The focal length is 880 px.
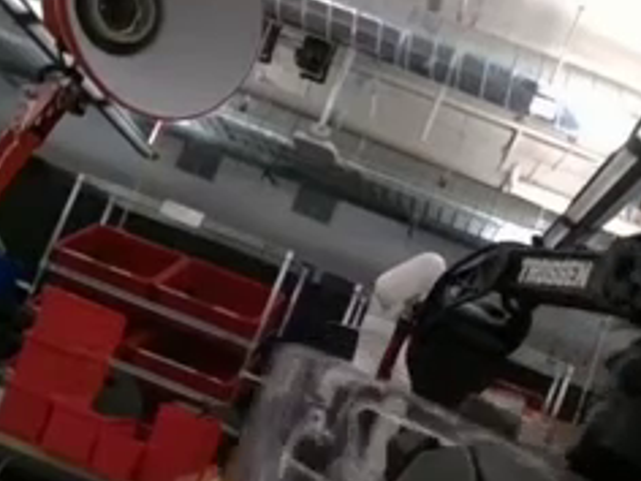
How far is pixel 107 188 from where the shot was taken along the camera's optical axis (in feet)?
16.055

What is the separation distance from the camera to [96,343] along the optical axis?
238.3 cm

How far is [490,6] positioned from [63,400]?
2431mm

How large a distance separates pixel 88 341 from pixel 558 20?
2.346 meters

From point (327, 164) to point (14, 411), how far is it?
9.506 ft

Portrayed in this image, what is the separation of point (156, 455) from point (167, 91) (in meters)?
1.839

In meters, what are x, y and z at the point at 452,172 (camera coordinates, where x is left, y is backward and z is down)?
(-0.700, -4.663, -0.351)

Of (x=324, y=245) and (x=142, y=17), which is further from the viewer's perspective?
(x=324, y=245)

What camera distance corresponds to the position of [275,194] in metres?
4.956

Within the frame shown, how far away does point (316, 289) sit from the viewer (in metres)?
4.731

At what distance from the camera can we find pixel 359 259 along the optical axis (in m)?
4.874

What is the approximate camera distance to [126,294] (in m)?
4.132

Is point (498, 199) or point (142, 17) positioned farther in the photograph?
point (498, 199)

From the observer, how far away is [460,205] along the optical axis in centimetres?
479.1

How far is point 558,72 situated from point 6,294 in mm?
2515

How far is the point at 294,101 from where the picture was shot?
185.83 inches

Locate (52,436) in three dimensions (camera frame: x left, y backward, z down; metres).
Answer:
(0.664, -2.216, 0.491)

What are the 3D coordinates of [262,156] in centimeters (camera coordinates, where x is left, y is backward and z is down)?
(31.0, -496.4, -45.1)

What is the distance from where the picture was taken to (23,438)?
7.264 ft

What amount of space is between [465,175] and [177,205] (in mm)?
1560

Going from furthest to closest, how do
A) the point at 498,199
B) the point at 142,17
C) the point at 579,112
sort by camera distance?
the point at 498,199, the point at 579,112, the point at 142,17

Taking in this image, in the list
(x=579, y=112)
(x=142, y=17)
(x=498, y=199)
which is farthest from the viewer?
(x=498, y=199)
